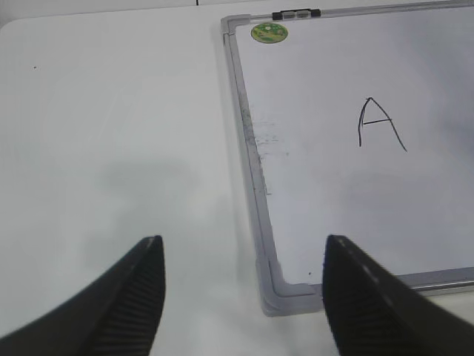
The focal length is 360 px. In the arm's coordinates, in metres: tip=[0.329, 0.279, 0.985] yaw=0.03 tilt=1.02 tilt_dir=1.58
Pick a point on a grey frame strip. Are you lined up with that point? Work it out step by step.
Grey frame strip: at (284, 298)
Where the gripper would land if it went straight down: below the picture
Offset right in the picture ≈ 0.041 m
Offset up in the picture ≈ 0.048 m
Picture right, in the arm's axes = (cos(yaw), sin(yaw)) = (cos(0.03), sin(0.03)) = (1.000, 0.030)
Picture up, in the arm's axes = (-sin(yaw), cos(yaw)) = (-0.030, 1.000)
Move = offset right · picture right + offset up · picture up = 0.041 · (1.000, 0.030) + 0.048 · (-0.030, 1.000) = (0.040, 0.049) m
Goal = tip + move = (0.329, 0.279) + (0.040, 0.049) = (0.369, 0.328) m
Length of the move = √(0.040² + 0.049²) = 0.063 m
Lined up (within 0.02 m)? 0.063 ≥ 0.02, so no
